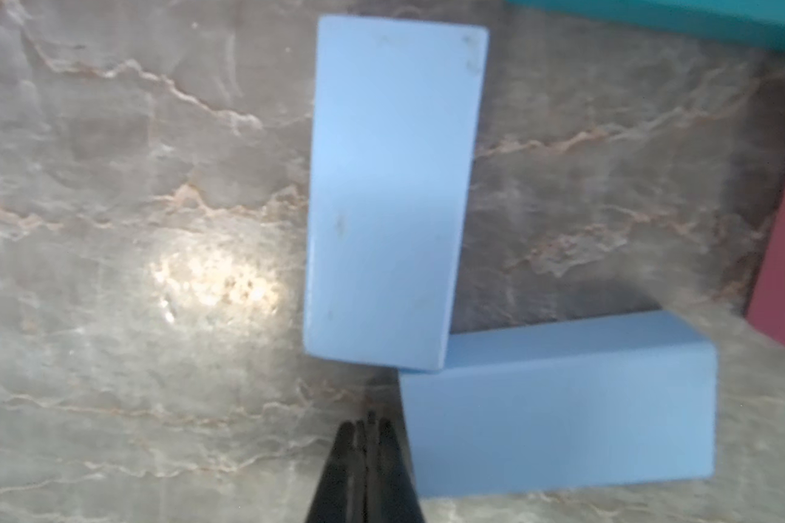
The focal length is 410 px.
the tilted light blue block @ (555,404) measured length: 0.06 m
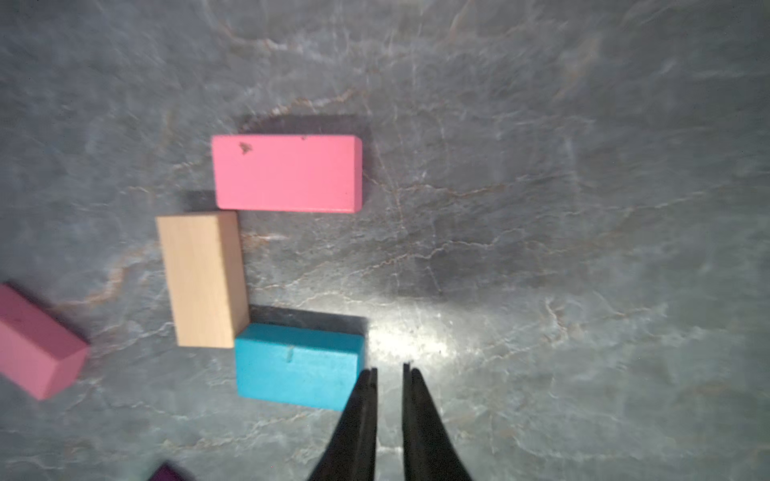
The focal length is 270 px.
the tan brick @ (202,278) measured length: 0.06 m
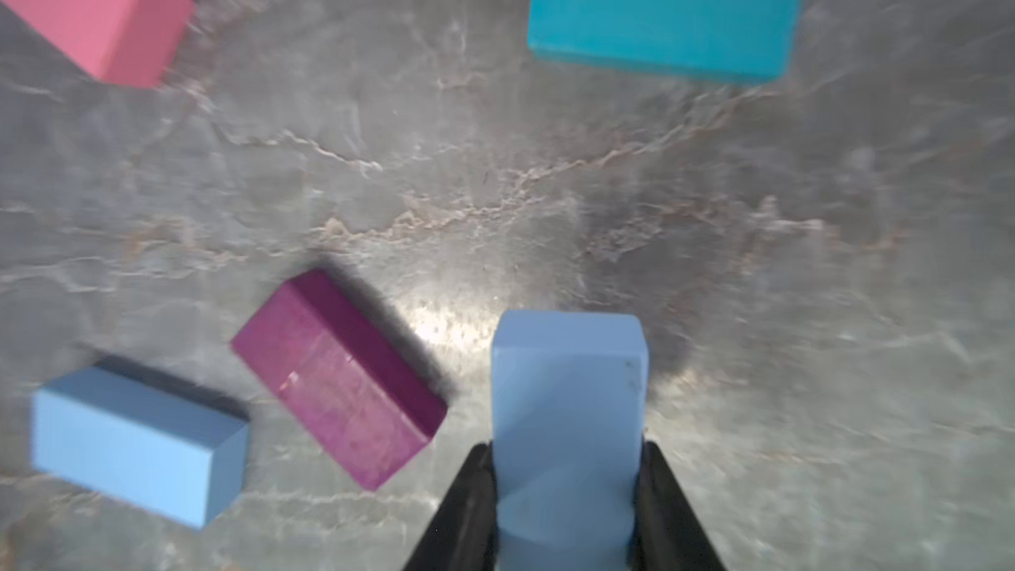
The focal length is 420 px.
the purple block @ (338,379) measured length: 0.06 m
